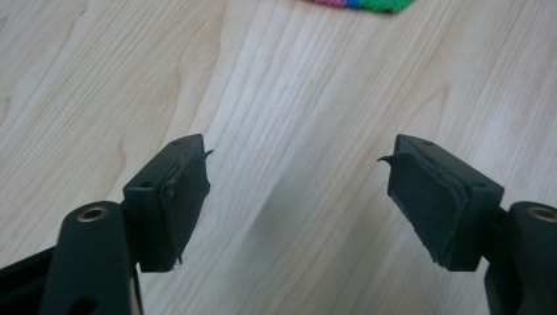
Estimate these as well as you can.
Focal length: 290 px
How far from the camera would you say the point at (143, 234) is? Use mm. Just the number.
73
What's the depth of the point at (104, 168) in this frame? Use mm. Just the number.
156
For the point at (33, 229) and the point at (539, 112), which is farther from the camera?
point at (33, 229)
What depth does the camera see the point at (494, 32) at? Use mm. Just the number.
135
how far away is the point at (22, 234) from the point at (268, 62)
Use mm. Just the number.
163
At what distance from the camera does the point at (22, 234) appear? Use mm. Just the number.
154
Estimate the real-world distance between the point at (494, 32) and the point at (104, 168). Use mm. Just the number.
210
